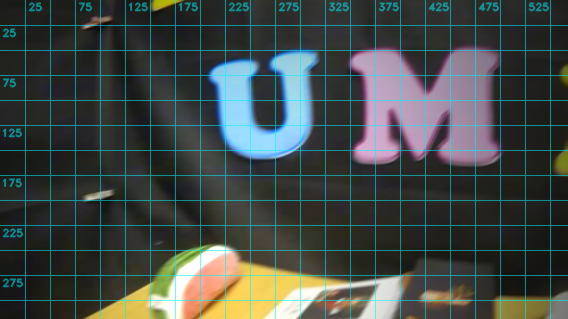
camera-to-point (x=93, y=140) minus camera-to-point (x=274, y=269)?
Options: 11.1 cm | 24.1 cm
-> 24.1 cm
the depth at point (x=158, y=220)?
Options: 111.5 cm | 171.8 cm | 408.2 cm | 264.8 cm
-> 111.5 cm
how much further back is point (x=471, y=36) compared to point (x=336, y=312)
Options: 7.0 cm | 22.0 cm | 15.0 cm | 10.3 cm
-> 15.0 cm
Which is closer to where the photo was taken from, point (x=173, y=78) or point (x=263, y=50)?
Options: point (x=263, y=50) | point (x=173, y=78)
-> point (x=263, y=50)
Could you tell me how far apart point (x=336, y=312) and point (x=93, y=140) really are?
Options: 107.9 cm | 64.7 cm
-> 107.9 cm
